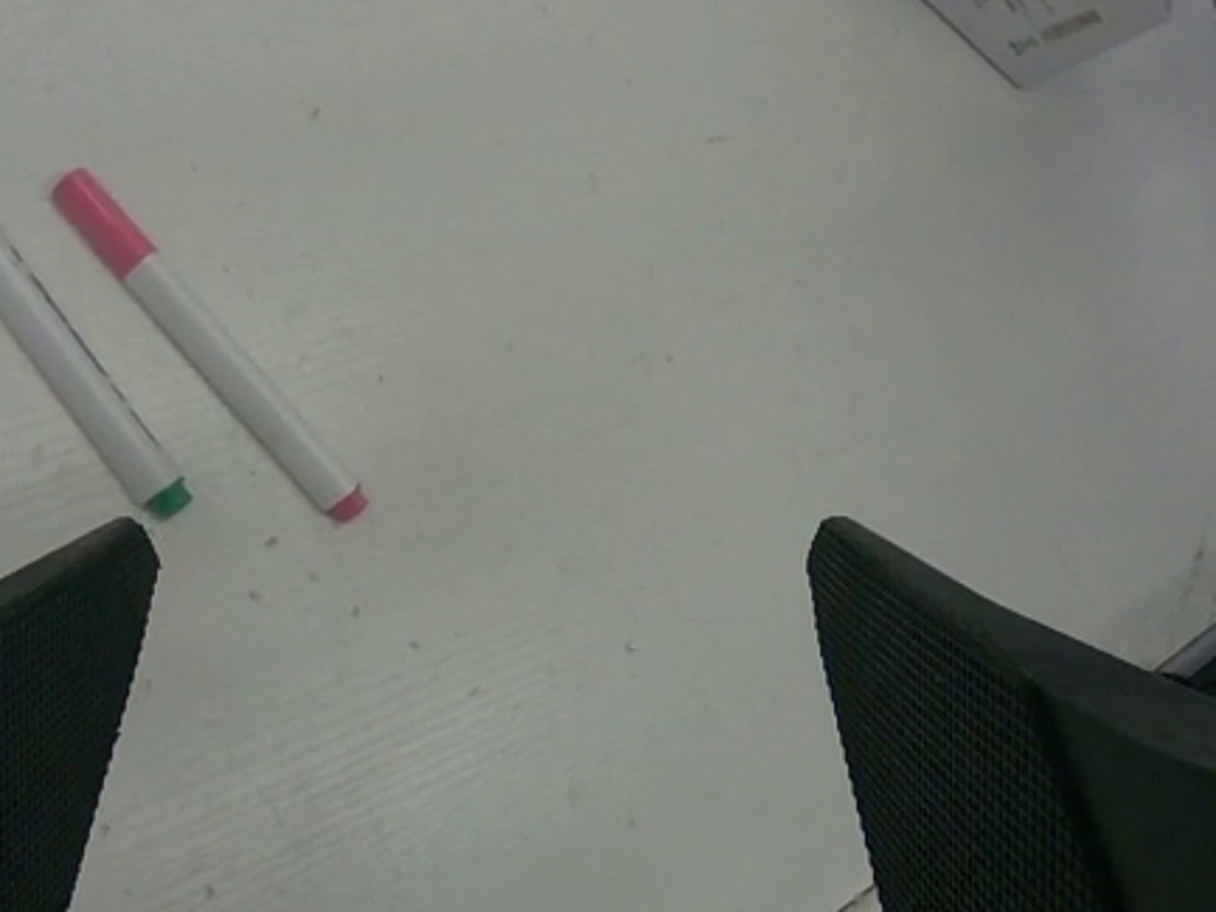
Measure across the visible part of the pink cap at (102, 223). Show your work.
Actual span ≈ 3.0 cm
Opposite edges: (62, 178), (137, 262)
Apparent span = √((137 − 62)² + (262 − 178)²) = 113 px
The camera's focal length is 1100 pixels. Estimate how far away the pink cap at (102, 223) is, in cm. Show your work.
Distance = focal length × actual span / apparent span = 1100 × 3.0 / 113 = 29.2 cm
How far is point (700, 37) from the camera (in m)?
0.426
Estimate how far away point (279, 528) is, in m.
0.311
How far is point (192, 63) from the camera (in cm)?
32.7
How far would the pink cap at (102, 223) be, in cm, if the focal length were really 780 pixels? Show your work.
Distance = focal length × actual span / apparent span = 780 × 3.0 / 113 = 20.7 cm
